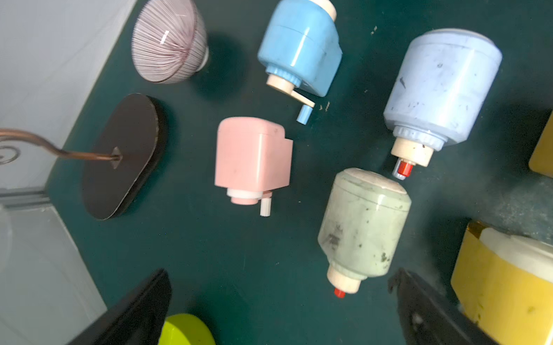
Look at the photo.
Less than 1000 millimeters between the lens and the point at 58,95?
Yes
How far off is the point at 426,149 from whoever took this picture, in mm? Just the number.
157
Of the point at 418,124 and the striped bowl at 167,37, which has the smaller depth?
point at 418,124
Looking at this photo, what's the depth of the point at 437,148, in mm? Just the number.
156
